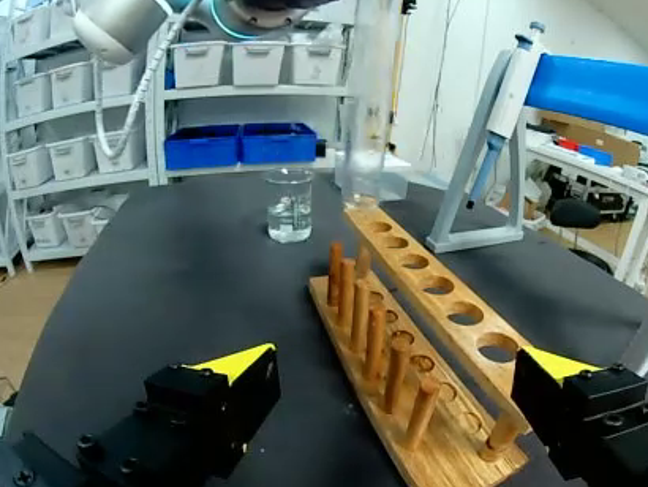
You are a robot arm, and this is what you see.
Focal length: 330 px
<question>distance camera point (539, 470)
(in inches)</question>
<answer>About 5.5 in.</answer>
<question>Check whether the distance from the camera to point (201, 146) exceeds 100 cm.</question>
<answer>yes</answer>
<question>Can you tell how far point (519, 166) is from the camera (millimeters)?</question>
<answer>389 mm or so.</answer>
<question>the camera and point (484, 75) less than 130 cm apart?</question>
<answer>no</answer>
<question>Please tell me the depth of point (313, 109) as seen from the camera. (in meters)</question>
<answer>It's about 2.232 m away.</answer>
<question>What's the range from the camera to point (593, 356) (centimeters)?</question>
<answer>Maybe 21.7 cm.</answer>
